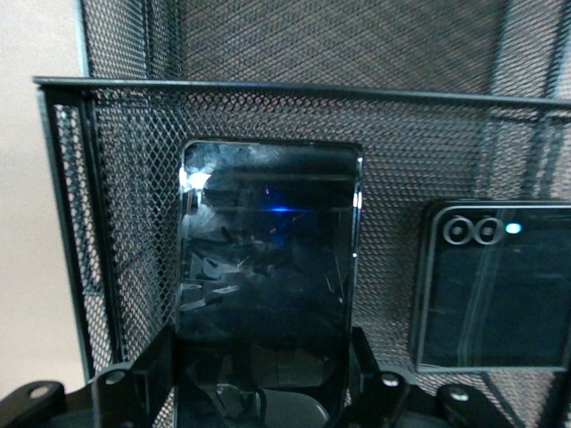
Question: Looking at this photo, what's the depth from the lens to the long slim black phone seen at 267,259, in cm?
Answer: 14.0 centimetres.

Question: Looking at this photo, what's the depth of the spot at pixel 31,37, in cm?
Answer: 24.6 centimetres.

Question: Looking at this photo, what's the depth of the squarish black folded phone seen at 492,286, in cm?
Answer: 15.3 centimetres.

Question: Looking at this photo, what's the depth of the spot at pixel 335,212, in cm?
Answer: 13.8 centimetres.

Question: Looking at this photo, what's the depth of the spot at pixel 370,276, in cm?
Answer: 30.2 centimetres.

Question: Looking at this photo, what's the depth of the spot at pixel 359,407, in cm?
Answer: 9.2 centimetres.

